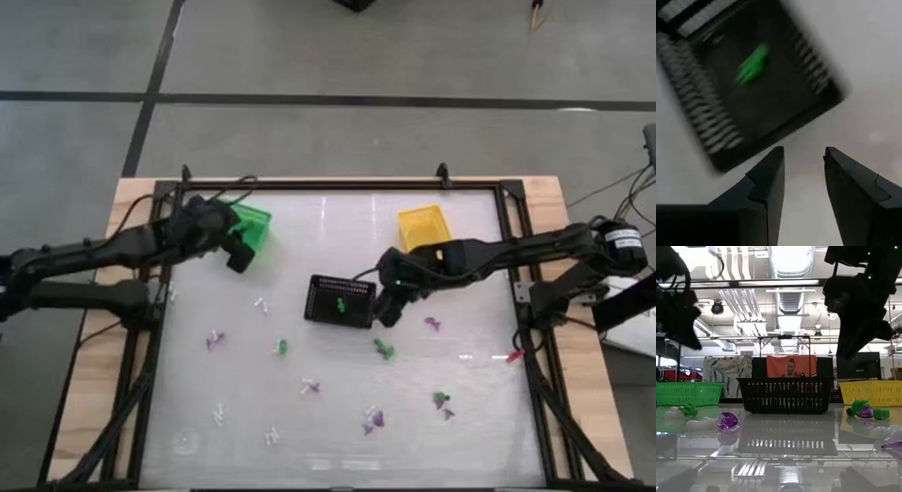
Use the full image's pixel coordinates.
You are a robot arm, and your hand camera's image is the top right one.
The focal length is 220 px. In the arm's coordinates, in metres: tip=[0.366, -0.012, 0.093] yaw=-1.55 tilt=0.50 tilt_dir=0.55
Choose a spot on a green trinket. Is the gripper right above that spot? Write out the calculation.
Green trinket: pixel (752, 65)
Spot straight below the gripper: (828, 148)
Gap right in the image ≈ -0.065 m
Gap up in the image ≈ 0.075 m
Image right, in the arm's axes = (cos(yaw), sin(yaw)) = (cos(-1.55), sin(-1.55)) = (0.021, -1.000)
Image up, in the arm's axes = (-sin(yaw), cos(yaw)) = (1.000, 0.021)
Move = gap right × image right + gap up × image up = -0.065 × (0.021, -1.000) + 0.075 × (1.000, 0.021) = (0.074, 0.067) m
Target = tip + move = (0.366, -0.012) + (0.074, 0.067) = (0.440, 0.055) m
Length of the move = √(0.074² + 0.067²) = 0.100 m
Lined up (within 0.02 m)? 0.100 ≥ 0.02, so no
